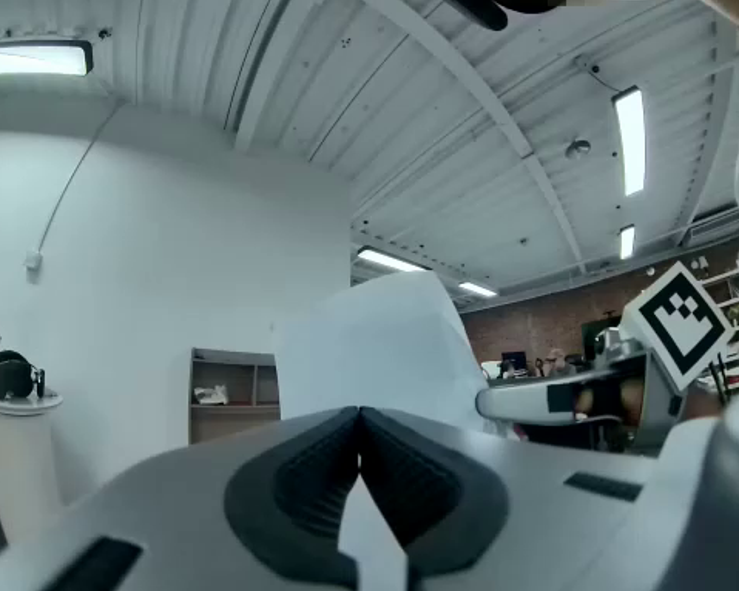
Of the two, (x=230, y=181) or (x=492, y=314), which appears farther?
(x=492, y=314)

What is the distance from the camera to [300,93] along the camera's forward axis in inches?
47.88

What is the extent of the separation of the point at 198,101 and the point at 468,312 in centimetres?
605.8

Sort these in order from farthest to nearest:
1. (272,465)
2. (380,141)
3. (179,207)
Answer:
(380,141) → (179,207) → (272,465)

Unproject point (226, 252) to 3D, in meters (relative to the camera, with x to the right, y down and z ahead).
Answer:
(-0.838, -0.254, 1.215)

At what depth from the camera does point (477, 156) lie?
68.41 inches

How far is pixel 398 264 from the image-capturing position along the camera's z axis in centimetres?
280.5

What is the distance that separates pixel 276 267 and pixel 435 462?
1.486m

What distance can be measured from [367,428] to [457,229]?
3.114m

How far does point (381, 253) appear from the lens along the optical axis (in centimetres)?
257.5

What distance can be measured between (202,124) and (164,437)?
6.606 feet

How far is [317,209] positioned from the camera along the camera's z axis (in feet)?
5.579

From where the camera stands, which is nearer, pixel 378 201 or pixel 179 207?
pixel 179 207

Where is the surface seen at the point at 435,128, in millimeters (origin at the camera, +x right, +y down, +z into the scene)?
(513, -1261, 1515)

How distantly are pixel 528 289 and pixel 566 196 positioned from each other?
3.288 meters

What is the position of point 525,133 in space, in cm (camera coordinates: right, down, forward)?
(119.0, -121.8, 137.0)

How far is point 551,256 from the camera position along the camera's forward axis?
346.5 centimetres

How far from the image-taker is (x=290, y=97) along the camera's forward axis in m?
1.239

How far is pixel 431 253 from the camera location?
11.555 feet

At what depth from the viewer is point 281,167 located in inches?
62.37

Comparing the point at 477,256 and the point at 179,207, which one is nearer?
the point at 179,207

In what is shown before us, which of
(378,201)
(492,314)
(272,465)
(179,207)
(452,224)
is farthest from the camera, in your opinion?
(492,314)

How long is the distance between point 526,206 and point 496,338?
12.072 feet
